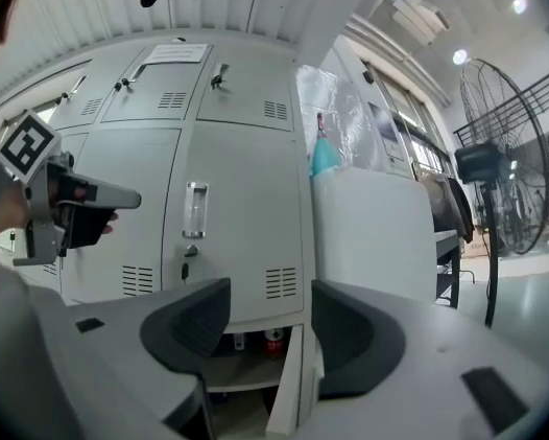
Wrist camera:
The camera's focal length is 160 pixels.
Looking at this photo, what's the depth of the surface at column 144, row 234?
roughly 259 mm
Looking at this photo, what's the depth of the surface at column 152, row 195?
roughly 272 mm
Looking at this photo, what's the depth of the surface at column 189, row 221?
roughly 269 mm
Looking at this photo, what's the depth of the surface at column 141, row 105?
roughly 276 mm
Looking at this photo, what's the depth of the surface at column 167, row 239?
roughly 272 mm
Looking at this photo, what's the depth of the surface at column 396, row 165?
roughly 1166 mm
